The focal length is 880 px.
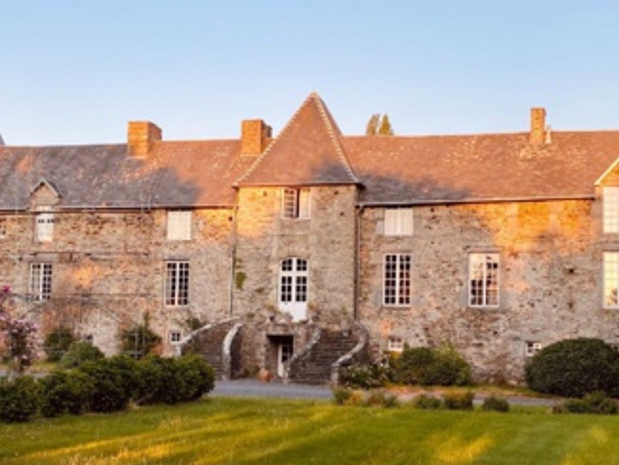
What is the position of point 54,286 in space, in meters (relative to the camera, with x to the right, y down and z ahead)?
(-9.47, 2.02, 32.23)

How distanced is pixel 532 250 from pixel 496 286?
1.60 meters

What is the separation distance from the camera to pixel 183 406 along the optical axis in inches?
618

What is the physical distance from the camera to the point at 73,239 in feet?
106

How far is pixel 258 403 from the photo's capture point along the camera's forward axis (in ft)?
55.1

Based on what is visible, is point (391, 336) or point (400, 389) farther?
point (391, 336)

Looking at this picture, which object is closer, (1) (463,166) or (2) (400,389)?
(2) (400,389)

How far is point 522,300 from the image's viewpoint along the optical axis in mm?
27909

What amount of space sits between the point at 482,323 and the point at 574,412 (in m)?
10.9

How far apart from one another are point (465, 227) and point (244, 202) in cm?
748

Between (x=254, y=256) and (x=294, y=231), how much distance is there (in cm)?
164

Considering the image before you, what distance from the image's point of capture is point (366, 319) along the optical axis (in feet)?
95.5

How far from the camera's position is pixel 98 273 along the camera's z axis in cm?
3197

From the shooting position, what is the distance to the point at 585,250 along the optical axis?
2756 centimetres

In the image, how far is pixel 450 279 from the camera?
28.7m

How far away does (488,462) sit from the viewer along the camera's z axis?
1024 cm

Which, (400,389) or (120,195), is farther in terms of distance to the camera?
(120,195)

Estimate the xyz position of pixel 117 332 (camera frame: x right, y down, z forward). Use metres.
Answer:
(-6.94, 3.61, 31.34)

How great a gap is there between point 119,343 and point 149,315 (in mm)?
1513

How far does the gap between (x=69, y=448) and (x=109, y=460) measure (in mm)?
1169

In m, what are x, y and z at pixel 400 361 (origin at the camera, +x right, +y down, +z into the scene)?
(2.79, 3.96, 26.93)
